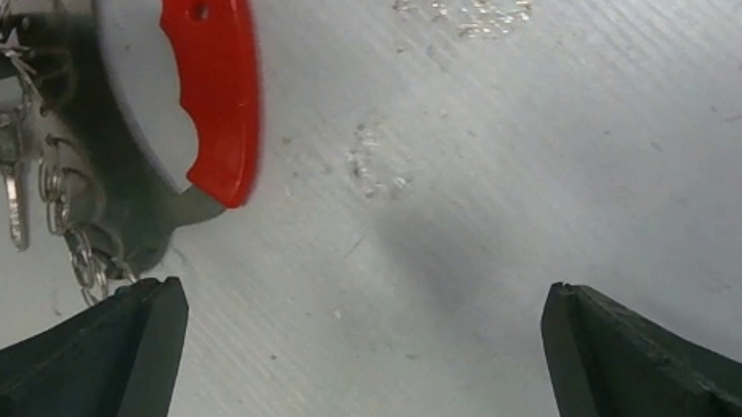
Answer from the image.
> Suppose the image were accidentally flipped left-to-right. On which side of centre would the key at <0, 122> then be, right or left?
right
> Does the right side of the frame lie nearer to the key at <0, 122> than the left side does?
no
